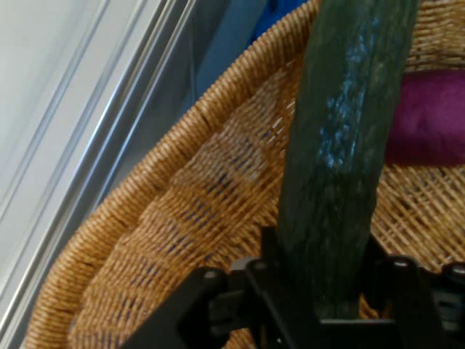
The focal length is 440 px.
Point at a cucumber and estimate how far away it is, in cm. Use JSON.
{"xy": [360, 38], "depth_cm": 13.6}
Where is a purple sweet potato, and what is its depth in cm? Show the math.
Position in the image: (426, 136)
Endpoints: (425, 71), (425, 164)
Apparent size = 164 - 71 = 93 px
Physical size ~ 4.5 cm
Depth = focal length * physical size / apparent size = 440 * 4.5 / 93 = 21.3 cm
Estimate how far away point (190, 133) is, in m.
0.216
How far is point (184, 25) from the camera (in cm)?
38.0
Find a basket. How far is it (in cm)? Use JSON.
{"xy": [192, 206], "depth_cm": 24.6}
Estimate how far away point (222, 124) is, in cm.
22.9
